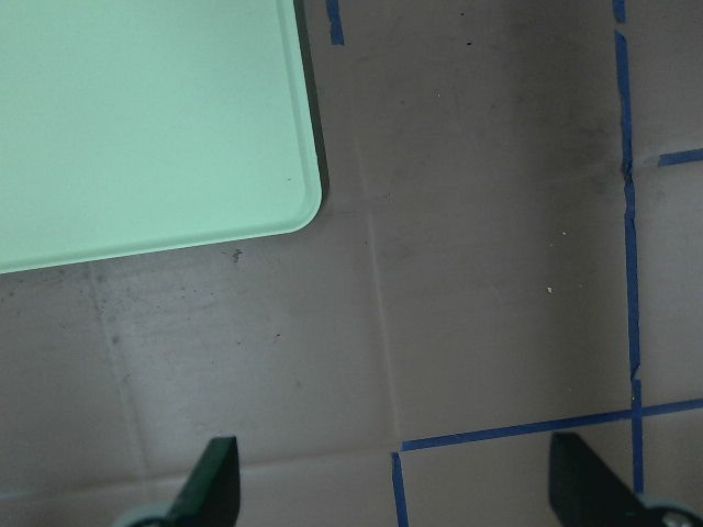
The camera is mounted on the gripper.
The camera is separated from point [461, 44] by 43 cm.
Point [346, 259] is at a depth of 46 cm.
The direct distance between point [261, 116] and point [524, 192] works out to 24 cm.
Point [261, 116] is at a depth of 43 cm.
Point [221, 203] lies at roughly 45 cm from the camera.
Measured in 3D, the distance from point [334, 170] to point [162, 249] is 17 cm.
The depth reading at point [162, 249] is 45 cm.
